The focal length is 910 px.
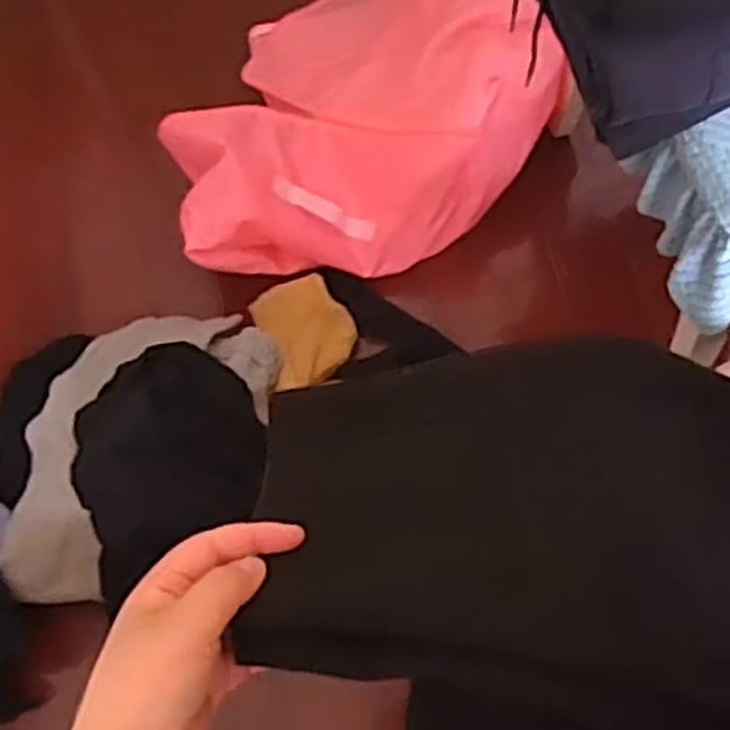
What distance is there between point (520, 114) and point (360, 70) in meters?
0.264

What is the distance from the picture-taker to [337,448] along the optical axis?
469 mm

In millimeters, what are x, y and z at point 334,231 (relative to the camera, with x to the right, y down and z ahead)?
(-39, -177, 1208)

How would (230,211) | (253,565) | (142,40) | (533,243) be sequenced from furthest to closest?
(142,40) → (533,243) → (230,211) → (253,565)

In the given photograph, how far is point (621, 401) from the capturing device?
484 millimetres

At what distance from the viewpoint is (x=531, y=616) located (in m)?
0.443

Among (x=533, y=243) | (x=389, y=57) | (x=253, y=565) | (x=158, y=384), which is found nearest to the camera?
(x=253, y=565)

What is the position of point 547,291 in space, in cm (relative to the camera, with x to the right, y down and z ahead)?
(29.0, -11.5, 141.0)

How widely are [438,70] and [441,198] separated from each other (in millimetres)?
164

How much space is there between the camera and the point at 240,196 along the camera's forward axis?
3.709ft

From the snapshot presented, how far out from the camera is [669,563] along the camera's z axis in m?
0.465

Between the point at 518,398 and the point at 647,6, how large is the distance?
35.0 cm

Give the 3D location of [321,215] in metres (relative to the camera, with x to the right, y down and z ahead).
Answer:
(-0.055, -0.194, 1.186)

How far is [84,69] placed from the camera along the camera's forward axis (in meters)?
1.630

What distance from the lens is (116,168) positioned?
4.919ft

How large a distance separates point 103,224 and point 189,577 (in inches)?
40.40

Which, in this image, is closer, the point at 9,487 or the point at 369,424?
the point at 369,424

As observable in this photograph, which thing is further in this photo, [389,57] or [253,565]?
[389,57]

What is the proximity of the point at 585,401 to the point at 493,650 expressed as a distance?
14.0 centimetres

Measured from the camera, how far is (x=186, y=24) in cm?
168.8

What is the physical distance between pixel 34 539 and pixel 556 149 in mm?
870

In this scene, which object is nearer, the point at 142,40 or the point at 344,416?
the point at 344,416

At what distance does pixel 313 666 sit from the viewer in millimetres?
441
